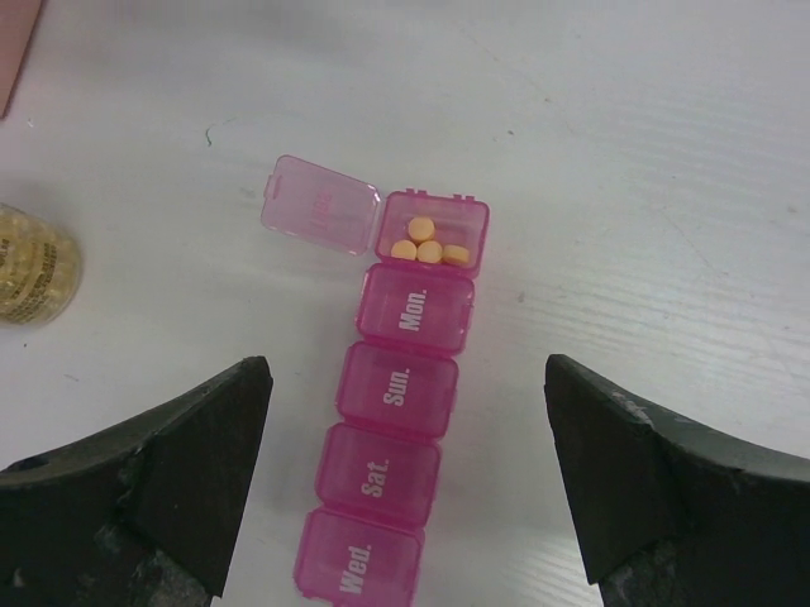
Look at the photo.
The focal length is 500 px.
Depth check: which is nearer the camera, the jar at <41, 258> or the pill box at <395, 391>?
the pill box
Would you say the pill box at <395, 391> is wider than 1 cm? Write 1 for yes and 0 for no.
1
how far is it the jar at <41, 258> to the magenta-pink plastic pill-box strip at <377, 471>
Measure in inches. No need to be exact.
6 in
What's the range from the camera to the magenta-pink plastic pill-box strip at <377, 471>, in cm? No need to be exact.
16 cm
